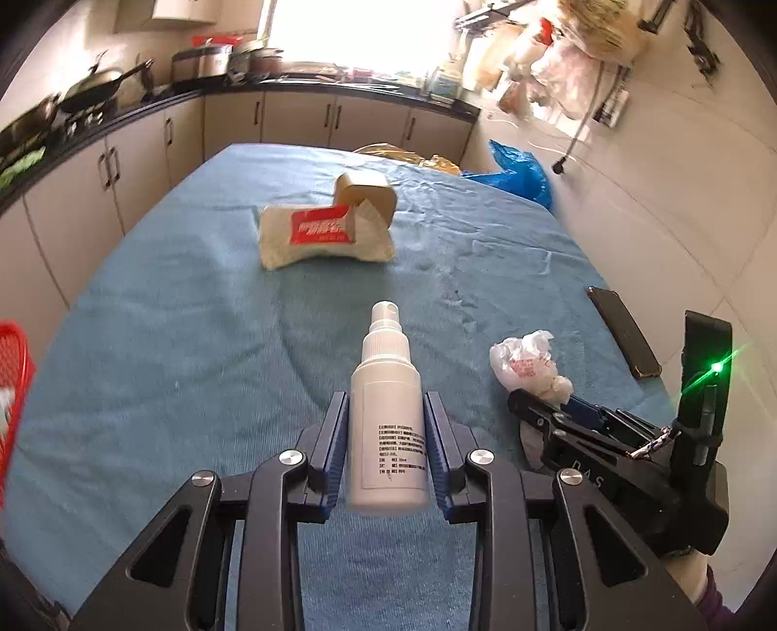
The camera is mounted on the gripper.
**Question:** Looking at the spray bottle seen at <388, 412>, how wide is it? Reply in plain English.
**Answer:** About 3cm.

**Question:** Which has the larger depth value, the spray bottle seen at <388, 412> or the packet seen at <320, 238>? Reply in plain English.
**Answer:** The more distant is the packet.

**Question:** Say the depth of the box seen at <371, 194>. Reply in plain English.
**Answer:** Somewhere near 28cm.

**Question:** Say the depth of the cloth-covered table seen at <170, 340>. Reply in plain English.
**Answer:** Looks like 17cm.

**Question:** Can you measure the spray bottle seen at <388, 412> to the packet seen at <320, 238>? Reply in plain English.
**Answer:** They're about 20cm apart.

